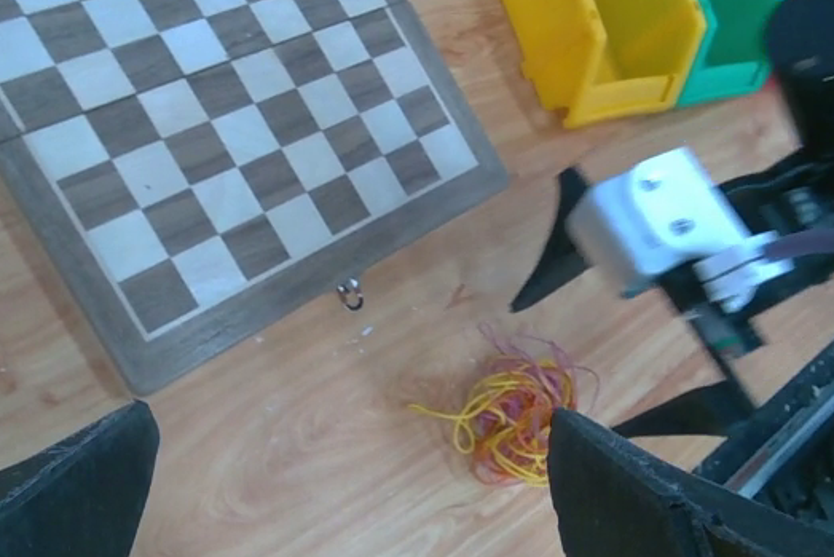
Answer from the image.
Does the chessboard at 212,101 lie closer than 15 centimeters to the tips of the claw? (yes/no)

no

